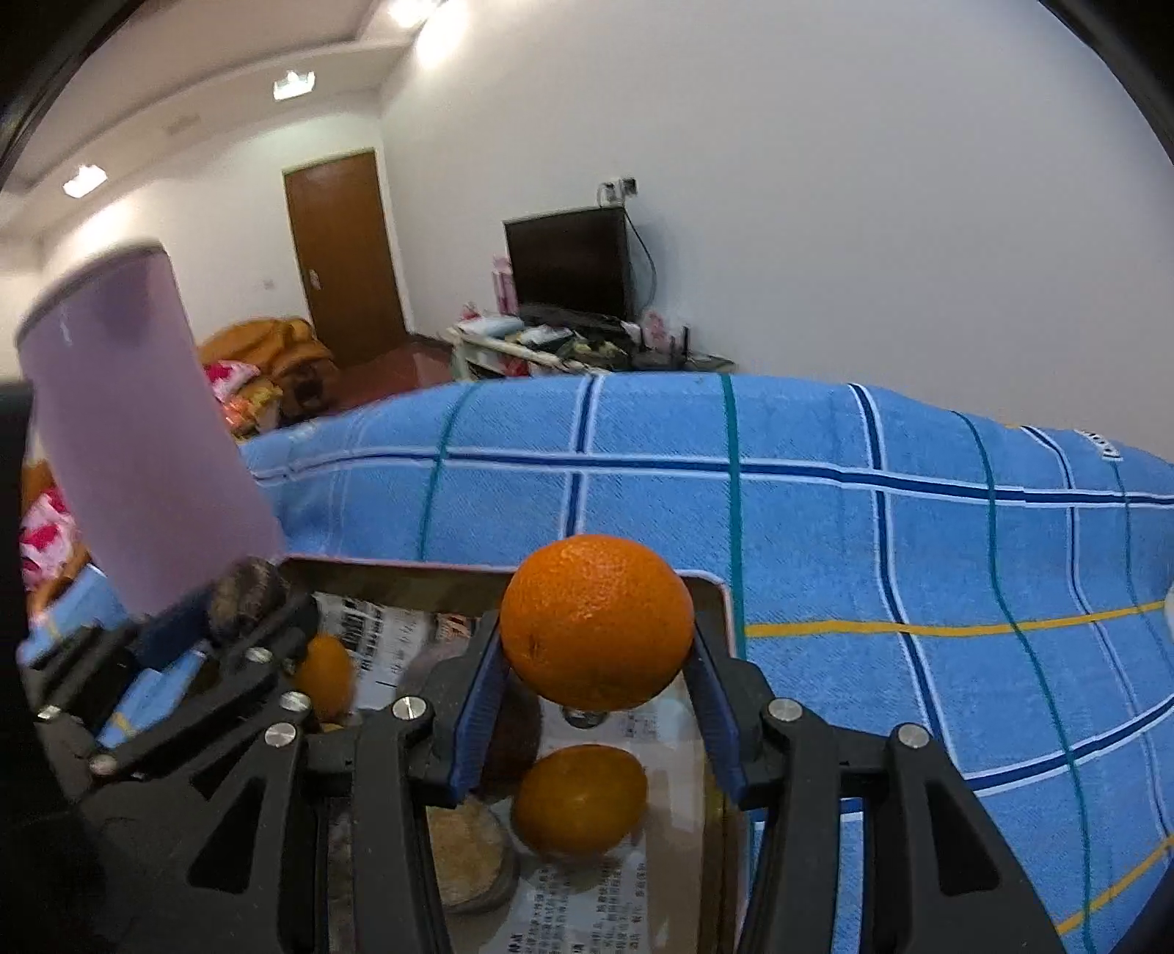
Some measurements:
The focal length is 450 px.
depth at the black television: 63.1 inches.
distance between the black television @ x=569, y=260 and the orange @ x=596, y=617: 71.4 inches.
the orange @ x=596, y=617 width estimate: 1.8 inches.
